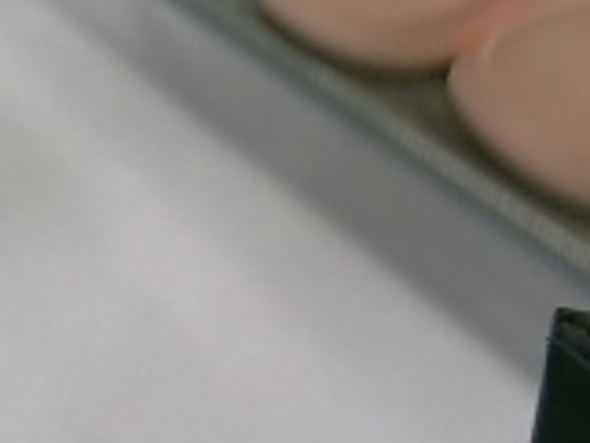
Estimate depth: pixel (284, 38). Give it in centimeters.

31.4

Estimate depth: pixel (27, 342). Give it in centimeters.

22.5

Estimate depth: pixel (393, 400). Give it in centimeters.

22.4

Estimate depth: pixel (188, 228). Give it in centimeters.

25.9

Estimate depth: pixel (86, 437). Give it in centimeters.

20.7

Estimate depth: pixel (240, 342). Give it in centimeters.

23.2

